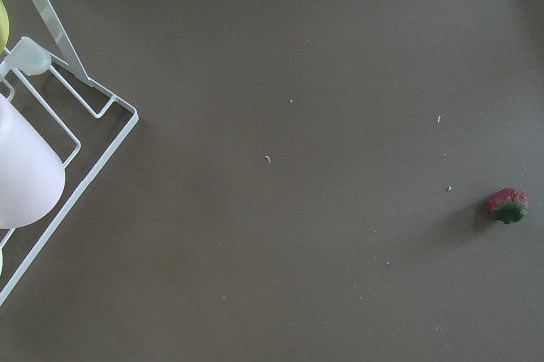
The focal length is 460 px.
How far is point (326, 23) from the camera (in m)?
0.465
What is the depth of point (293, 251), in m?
0.428
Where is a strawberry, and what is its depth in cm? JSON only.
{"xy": [507, 205], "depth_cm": 41.8}
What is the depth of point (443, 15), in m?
0.473
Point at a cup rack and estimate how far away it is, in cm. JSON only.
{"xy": [70, 63], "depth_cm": 41.1}
